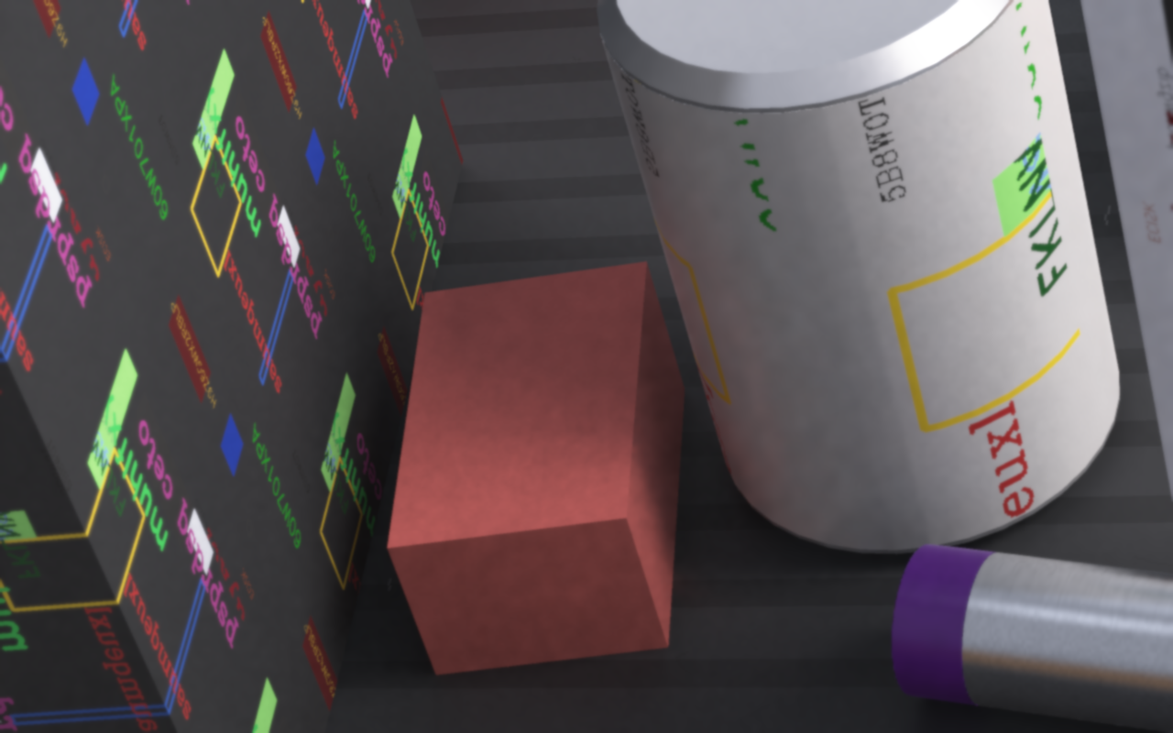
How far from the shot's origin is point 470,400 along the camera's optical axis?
25.83 inches

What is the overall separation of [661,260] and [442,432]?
9.1 cm

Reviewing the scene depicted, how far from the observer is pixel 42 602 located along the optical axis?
562 mm

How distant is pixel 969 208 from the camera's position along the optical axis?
0.596m

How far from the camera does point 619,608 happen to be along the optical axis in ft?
2.096

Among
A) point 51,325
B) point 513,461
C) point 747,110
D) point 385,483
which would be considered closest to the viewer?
point 51,325

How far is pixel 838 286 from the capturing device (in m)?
0.601

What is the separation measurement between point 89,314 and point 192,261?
0.048 meters

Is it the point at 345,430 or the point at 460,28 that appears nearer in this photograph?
the point at 345,430

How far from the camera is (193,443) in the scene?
23.52 inches

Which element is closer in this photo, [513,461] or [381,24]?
[513,461]

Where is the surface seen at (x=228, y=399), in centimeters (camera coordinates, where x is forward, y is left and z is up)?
(61.5, 6.1, -0.6)

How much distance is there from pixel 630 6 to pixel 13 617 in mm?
143

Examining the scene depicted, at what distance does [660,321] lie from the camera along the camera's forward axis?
679 mm

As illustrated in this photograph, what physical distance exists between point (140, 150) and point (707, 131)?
0.092 metres

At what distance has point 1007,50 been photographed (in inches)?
23.12

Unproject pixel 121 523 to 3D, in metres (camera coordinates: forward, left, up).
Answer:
(0.564, 0.072, -0.024)

